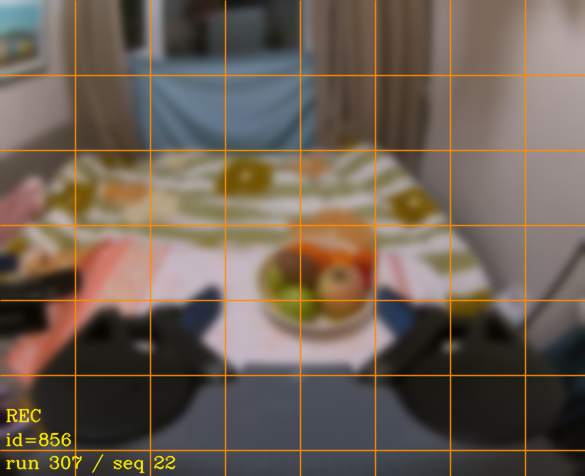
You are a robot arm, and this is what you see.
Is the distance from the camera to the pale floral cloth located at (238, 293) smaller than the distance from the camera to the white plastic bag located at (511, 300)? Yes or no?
yes
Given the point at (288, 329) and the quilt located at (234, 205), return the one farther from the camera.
quilt located at (234, 205)
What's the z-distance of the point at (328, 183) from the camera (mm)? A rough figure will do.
1079
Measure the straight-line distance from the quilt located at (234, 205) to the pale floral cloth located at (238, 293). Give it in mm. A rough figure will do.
602
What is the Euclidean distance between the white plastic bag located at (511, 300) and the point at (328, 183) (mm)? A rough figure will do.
836
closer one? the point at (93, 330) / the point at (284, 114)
point at (93, 330)
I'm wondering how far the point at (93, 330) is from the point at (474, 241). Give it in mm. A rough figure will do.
1262
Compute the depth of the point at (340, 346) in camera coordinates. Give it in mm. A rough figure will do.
354
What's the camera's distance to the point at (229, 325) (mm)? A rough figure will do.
384
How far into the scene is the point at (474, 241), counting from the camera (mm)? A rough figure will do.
1006
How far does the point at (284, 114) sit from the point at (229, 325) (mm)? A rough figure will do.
1413
